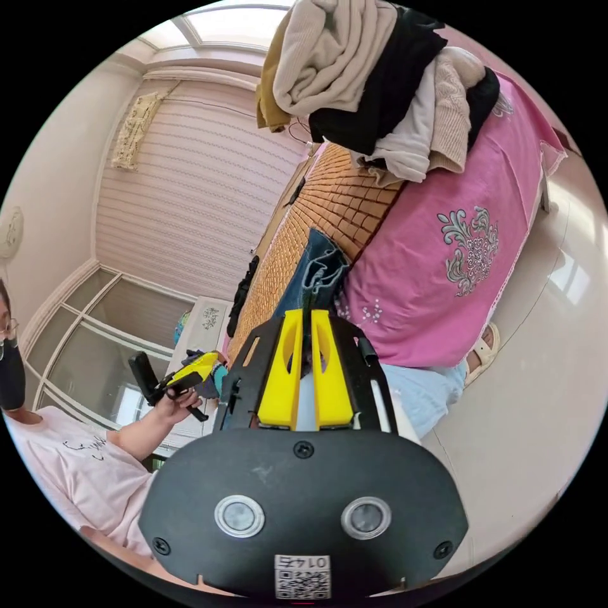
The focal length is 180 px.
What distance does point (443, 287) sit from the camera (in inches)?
7.12

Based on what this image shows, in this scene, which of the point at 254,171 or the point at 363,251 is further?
the point at 254,171

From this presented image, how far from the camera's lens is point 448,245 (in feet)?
0.505

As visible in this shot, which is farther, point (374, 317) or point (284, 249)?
point (284, 249)

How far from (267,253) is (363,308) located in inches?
38.73

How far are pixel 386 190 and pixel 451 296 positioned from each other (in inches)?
6.80

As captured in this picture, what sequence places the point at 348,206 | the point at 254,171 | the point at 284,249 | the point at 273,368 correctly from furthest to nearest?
1. the point at 254,171
2. the point at 284,249
3. the point at 348,206
4. the point at 273,368

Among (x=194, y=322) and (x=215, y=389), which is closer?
(x=215, y=389)

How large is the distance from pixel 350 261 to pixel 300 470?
255 millimetres

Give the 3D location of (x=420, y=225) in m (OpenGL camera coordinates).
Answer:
(0.131, 0.098, -0.166)

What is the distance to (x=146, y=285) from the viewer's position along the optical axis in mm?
1863

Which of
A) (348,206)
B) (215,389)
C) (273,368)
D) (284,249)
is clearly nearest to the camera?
(273,368)

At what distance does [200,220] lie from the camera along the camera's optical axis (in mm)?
1657

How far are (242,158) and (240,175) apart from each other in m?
0.190

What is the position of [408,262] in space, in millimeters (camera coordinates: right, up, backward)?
(118, 56, -182)

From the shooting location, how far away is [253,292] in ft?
3.499

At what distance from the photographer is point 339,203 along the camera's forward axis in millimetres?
342

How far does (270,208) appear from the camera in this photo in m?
1.740

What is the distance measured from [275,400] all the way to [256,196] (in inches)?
82.00

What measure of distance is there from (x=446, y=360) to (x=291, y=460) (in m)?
0.305

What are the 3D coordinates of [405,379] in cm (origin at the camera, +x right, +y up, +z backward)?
(14.0, -9.5, -21.8)

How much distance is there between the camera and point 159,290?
196.7 centimetres

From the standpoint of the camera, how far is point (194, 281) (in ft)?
6.839
